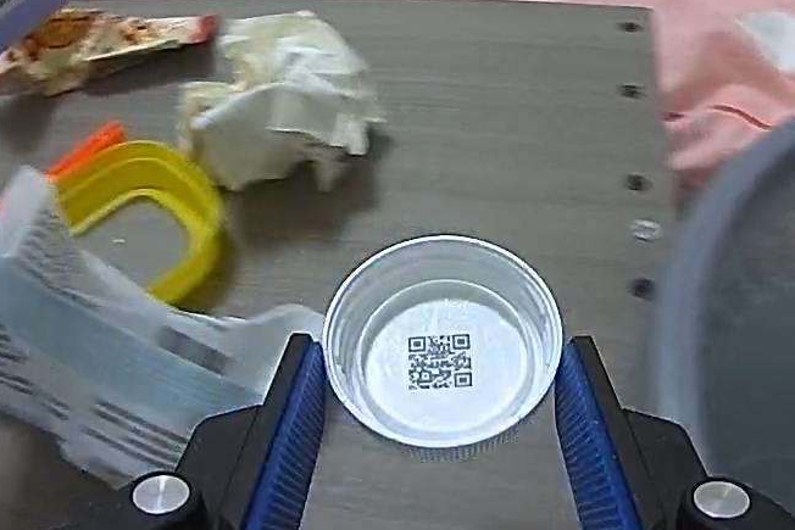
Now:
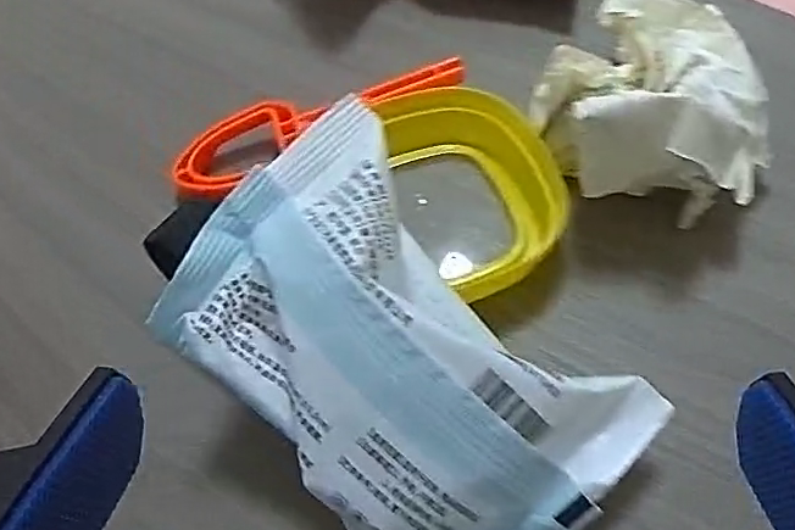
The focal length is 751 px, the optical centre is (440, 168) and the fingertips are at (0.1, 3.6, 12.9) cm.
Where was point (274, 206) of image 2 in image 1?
out of view
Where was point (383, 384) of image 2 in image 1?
[91, 360]
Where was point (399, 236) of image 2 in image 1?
[81, 256]
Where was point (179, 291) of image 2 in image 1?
out of view
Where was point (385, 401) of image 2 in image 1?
[97, 372]
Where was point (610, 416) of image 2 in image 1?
[278, 340]
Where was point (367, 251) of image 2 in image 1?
[57, 269]
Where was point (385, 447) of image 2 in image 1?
[110, 408]
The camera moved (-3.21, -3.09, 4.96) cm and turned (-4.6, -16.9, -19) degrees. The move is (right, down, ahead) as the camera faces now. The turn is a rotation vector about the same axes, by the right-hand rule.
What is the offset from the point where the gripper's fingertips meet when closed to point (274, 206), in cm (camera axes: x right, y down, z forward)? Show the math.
In image 1: out of view, so can't triangulate
Depth by eye ≈ 16.4 cm
Right of the camera = (x - centre x) · depth / focal length = (274 - 440) · 16.4 / 751 = -3.6 cm
Down from the camera = (y - centre y) · depth / focal length = (206 - 168) · 16.4 / 751 = 0.8 cm
Offset = (right, down, depth) - fingertips = (-3.6, 0.8, 16.4) - (0.1, 3.6, 12.9) = (-3.7, -2.8, 3.5) cm
Between the fingers? no
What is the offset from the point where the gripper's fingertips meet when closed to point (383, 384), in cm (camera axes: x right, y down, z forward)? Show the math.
In image 1: (91, 360)
Lens distortion: noticeable, but triangulation still works here
Corrected for the turn = (91, 360) rotated by (4.6, 16.9, 19) degrees = (305, 207)
Disparity in y = 207 - 384 = -177 px
Pixels from centre = 207 - 168 = 39 px
Depth = (focal length · move down - pixels from centre · move ahead) / disparity = (751 · (-3.09) - 39 · 4.96) / (-177) = (-2320.59 - 193.44) / (-177) = -2514.03 / (-177) = 14.2 cm
Right of the camera = (x - centre x) · depth / focal length = (383 - 440) · 14.2 / 751 = -1.1 cm
Down from the camera = (y - centre y) · depth / focal length = (384 - 168) · 14.2 / 751 = 4.1 cm
Offset = (right, down, depth) - fingertips = (-1.1, 4.1, 14.2) - (0.1, 3.6, 12.9) = (-1.2, 0.5, 1.3) cm
Between the fingers? maybe
